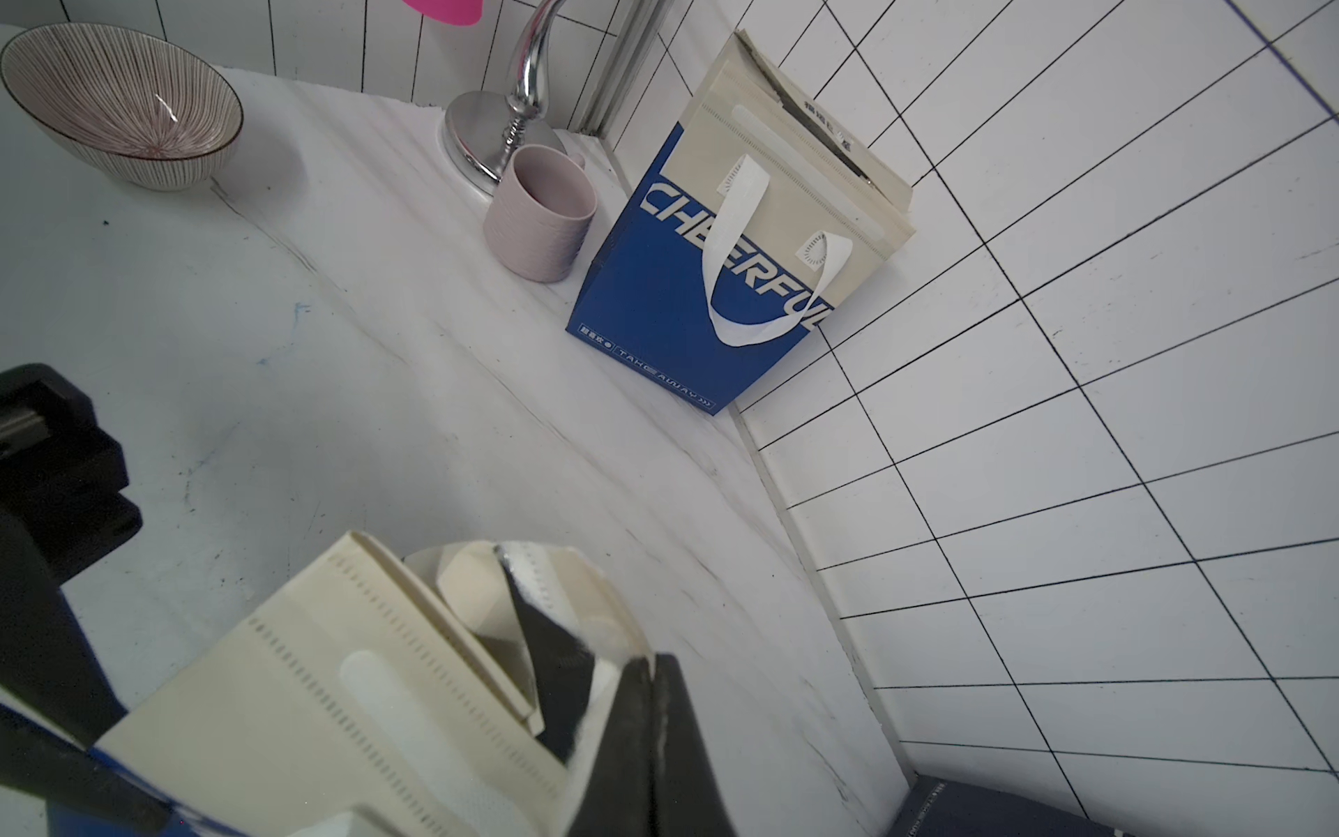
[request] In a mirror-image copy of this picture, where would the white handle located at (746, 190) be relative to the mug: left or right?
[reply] left
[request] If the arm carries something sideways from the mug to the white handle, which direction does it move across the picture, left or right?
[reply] right
